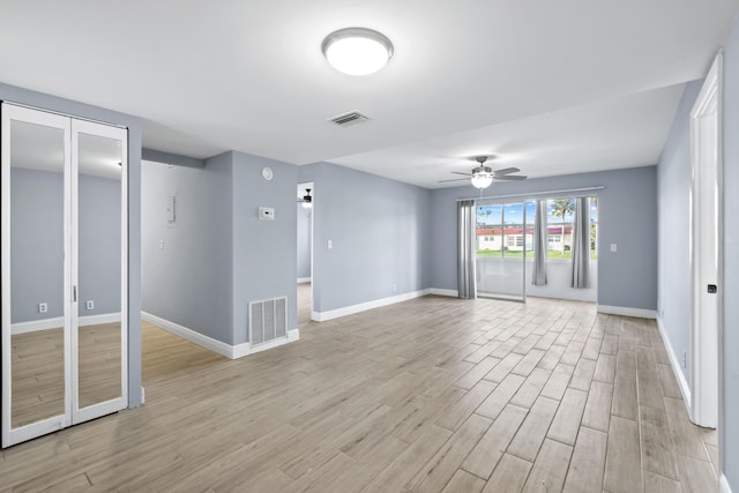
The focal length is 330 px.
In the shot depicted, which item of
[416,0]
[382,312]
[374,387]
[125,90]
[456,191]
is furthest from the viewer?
[456,191]

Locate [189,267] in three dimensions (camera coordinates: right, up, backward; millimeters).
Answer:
(-2335, -270, -4340)

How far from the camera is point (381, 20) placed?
1.55 metres

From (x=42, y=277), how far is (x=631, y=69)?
159 inches

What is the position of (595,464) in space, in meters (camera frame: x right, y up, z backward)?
(1.31, -1.26, -1.93)

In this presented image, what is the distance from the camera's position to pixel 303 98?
7.90ft

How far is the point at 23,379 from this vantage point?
2.17 meters

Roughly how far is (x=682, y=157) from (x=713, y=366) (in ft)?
5.73

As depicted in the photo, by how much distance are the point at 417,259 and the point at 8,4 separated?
6.90m

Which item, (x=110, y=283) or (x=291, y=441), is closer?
(x=291, y=441)

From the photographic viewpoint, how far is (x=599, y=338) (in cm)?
440

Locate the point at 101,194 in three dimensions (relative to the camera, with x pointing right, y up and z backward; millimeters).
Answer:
(-2022, 391, -2514)

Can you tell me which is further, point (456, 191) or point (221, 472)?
point (456, 191)

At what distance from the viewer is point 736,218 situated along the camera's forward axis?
1528 millimetres

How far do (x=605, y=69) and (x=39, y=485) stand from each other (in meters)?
3.97

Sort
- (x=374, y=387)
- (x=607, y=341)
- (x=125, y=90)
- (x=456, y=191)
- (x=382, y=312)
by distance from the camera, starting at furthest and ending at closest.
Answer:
(x=456, y=191) → (x=382, y=312) → (x=607, y=341) → (x=374, y=387) → (x=125, y=90)

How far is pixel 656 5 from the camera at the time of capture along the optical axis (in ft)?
4.77

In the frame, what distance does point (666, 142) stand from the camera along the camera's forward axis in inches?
157

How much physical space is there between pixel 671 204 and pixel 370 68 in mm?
3735

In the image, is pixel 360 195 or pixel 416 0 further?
pixel 360 195

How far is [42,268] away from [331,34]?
2464 millimetres

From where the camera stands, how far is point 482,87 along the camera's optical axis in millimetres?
2229

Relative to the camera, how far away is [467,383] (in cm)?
302
